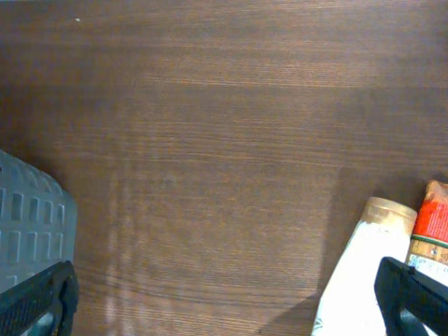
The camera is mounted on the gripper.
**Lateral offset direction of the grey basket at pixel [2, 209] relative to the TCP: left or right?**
left

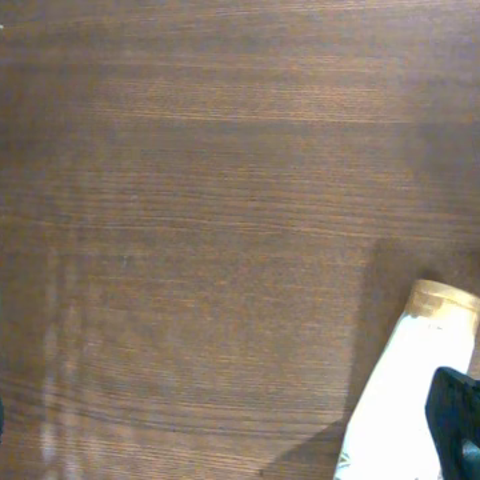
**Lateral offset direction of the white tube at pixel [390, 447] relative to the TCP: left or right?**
right

